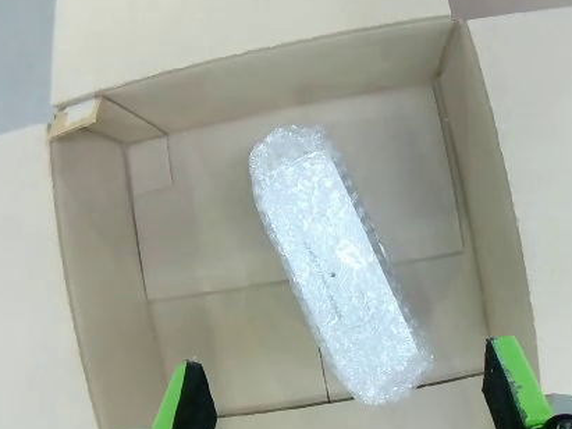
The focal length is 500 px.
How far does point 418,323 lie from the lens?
0.342 m

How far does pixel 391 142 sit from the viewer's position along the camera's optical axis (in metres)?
0.349

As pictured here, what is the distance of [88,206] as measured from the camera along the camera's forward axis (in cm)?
31.4

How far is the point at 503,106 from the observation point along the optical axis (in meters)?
0.239

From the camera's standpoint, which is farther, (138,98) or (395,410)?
(395,410)

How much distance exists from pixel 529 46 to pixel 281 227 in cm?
17.0

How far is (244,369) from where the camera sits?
1.184 feet

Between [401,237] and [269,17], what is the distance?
0.175 m

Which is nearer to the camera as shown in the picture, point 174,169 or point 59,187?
point 59,187

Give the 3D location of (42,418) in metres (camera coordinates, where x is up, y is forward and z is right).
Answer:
(-0.125, 0.269, -0.152)

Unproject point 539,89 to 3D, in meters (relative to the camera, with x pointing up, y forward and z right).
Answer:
(0.066, 0.235, 0.132)

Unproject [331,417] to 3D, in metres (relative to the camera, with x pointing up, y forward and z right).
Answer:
(-0.149, 0.349, 0.033)

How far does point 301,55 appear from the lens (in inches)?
10.82

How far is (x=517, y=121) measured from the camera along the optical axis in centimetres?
23.8

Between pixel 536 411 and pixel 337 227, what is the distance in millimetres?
187

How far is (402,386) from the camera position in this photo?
278 millimetres

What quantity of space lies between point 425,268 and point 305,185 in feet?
0.393

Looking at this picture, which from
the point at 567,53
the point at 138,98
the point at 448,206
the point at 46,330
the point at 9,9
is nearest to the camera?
the point at 567,53

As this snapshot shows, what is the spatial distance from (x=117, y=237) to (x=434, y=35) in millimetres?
250

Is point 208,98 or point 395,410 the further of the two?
point 395,410

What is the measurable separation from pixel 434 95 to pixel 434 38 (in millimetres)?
77

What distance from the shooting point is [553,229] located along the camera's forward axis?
0.766 feet

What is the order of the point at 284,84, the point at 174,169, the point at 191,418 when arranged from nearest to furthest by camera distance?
1. the point at 191,418
2. the point at 284,84
3. the point at 174,169
